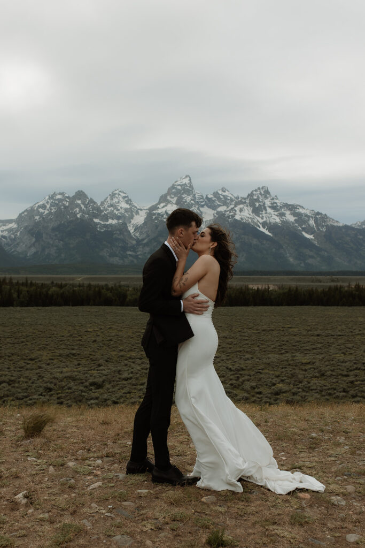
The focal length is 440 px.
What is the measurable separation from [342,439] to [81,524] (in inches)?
180

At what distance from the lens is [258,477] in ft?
16.2

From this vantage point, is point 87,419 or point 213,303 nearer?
point 213,303

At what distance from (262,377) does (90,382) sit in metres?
6.43

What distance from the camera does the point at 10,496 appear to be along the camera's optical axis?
14.7 ft

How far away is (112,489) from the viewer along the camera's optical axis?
4.77m

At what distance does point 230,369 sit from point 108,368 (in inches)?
200

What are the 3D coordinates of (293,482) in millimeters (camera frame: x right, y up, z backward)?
(1235, -2312, -4879)

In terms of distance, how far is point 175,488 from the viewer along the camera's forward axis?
15.6 feet

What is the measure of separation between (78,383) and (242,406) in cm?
750

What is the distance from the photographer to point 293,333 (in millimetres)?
30516

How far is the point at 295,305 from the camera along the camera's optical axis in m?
68.9

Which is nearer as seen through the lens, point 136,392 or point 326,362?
point 136,392

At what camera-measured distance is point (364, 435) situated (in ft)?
23.3

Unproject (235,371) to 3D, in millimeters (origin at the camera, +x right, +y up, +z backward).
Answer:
(2194, -4004, -18031)

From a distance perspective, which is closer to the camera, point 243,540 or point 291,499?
point 243,540

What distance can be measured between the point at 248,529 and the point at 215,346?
1.83m

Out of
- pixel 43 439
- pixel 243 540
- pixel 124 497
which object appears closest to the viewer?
pixel 243 540

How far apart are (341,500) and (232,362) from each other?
1556cm

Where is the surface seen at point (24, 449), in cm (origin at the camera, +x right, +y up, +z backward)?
(-218, -243, -609)

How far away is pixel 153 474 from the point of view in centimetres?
498

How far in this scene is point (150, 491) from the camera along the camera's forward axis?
15.4 ft

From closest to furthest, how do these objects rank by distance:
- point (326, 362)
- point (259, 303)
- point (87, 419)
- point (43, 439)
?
point (43, 439) → point (87, 419) → point (326, 362) → point (259, 303)
